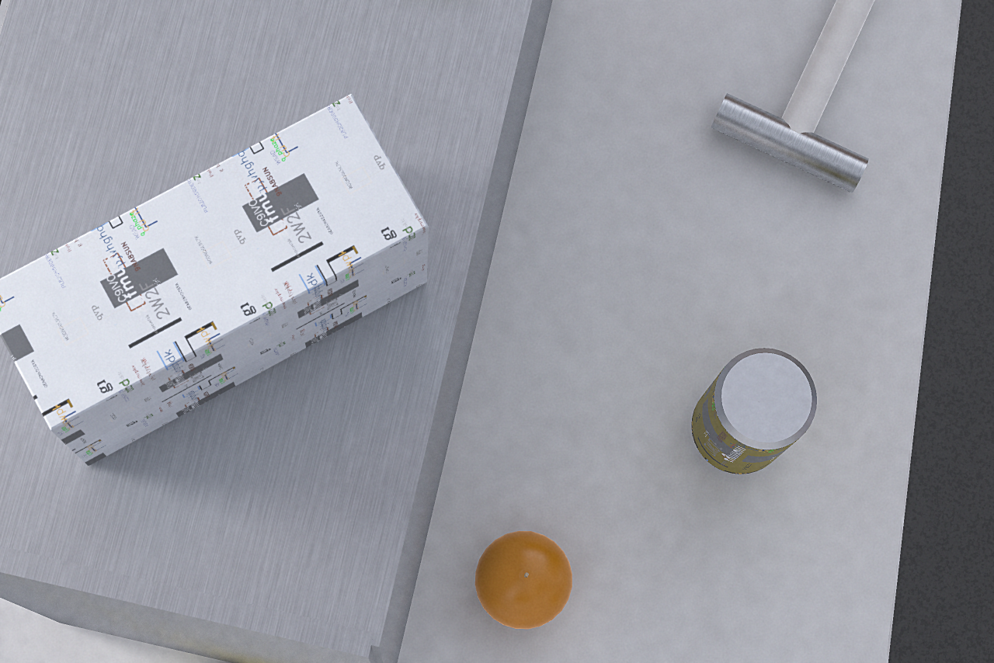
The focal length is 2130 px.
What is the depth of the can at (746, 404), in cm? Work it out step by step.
True size: about 6.3 cm
Edge pixels: (717, 376), (788, 446)
Size in the image = sqrt((788 - 717)^2 + (446 - 376)^2) = 100 px
Distance = focal length * true size / size in the image = 2130 * 6.3 / 100 = 134.2 cm
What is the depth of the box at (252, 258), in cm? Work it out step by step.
True size: about 17.0 cm
Edge pixels: (25, 382), (400, 179)
Size in the image = sqrt((400 - 25)^2 + (382 - 179)^2) = 426 px
Distance = focal length * true size / size in the image = 2130 * 17.0 / 426 = 85.0 cm
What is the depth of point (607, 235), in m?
1.50
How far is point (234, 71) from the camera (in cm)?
97.4
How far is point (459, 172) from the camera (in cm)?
96.9
